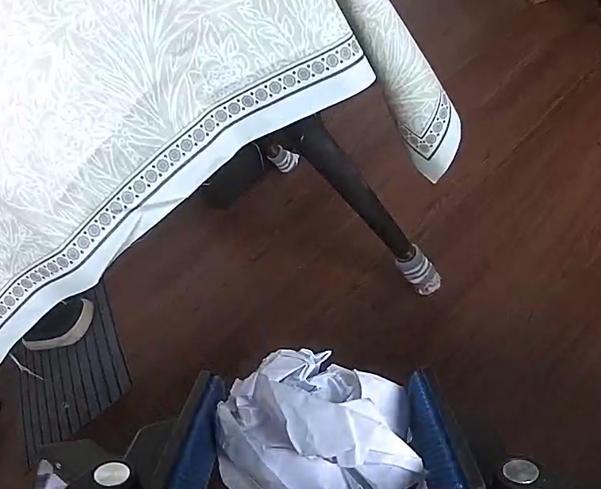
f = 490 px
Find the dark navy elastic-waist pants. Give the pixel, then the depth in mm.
No dark navy elastic-waist pants in view, so I can't say.

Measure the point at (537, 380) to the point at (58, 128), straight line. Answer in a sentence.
They're about 651 millimeters apart.

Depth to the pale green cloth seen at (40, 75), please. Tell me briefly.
Depth: 325 millimeters.

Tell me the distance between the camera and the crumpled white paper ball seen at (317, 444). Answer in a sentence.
The depth is 99 millimeters.

